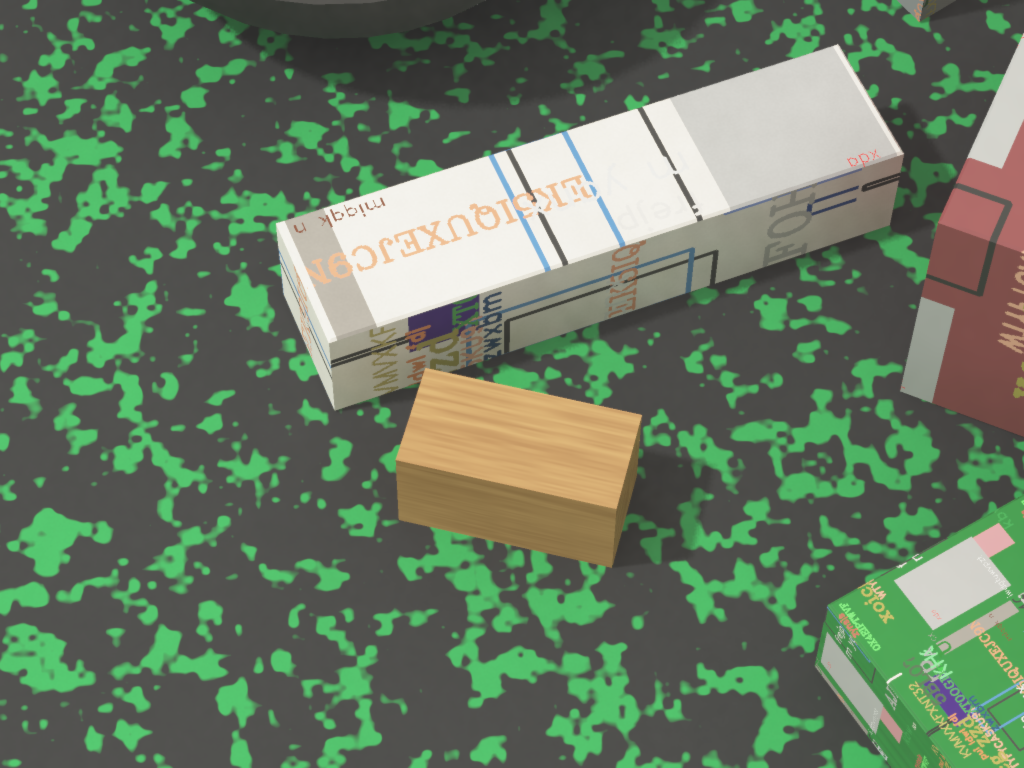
What is the distance between the camera and pixel (636, 254)?
=> around 824 millimeters
i need the depth for the block at (518, 467)
=> around 781 millimeters
distance the box at (587, 224) and pixel (636, 254)
=> around 17 millimeters
